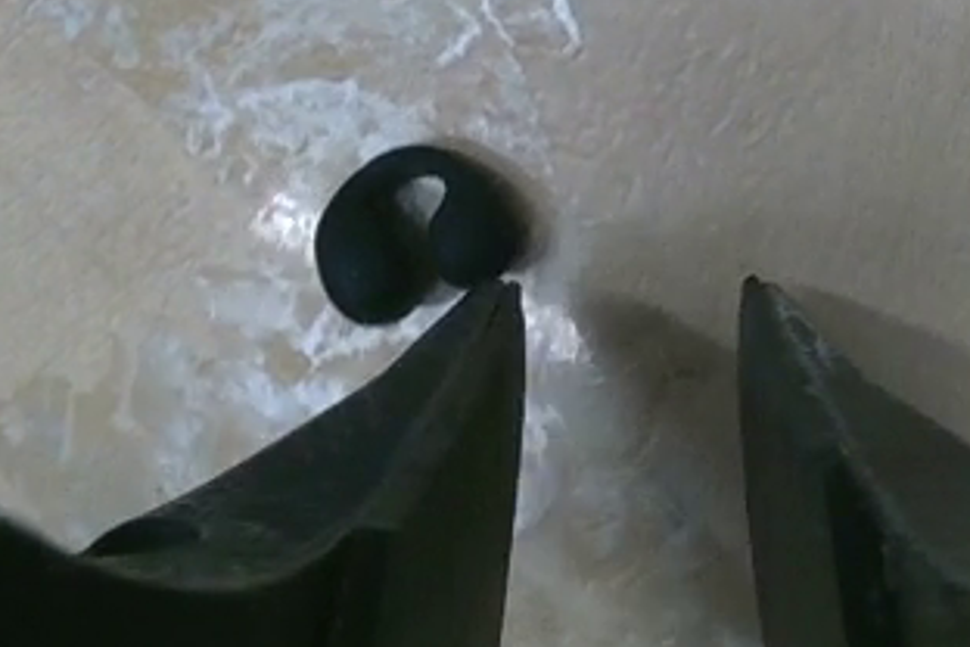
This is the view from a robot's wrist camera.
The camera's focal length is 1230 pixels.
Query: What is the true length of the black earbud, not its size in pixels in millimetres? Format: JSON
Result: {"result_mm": 28}
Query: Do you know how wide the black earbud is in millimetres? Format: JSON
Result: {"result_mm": 18}
